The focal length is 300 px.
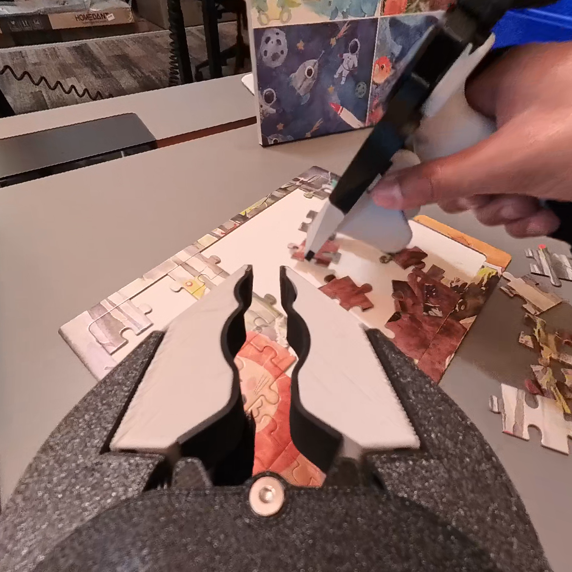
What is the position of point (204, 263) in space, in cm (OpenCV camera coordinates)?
(-6.9, -1.8, 25.3)

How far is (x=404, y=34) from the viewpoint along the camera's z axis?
38.1cm

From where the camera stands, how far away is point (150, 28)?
3090 millimetres

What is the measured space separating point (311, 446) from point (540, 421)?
190mm

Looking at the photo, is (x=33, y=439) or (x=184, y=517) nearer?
(x=184, y=517)

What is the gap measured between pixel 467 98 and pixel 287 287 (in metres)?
0.139

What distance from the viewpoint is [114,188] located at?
1.032 ft

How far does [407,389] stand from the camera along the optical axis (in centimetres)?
7.6

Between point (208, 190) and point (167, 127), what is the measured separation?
0.158 meters

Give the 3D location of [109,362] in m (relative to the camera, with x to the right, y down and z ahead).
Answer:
(-0.117, 0.051, 0.193)

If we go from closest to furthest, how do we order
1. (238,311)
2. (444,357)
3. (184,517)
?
(184,517) → (238,311) → (444,357)

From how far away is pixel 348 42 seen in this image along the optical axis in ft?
1.175

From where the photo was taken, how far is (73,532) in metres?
0.047

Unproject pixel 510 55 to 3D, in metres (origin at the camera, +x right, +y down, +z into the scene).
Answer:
(0.101, -0.104, 0.149)

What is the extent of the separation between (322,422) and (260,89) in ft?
1.222

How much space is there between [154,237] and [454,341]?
0.840 ft

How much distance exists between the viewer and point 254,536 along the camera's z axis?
4.5 cm

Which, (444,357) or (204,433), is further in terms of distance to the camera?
(444,357)

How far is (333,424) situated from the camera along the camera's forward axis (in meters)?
0.067

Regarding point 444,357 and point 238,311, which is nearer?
point 238,311

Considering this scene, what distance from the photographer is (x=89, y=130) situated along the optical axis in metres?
0.389

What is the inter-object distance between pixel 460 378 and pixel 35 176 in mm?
451

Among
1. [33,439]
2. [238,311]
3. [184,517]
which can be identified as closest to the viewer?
[184,517]
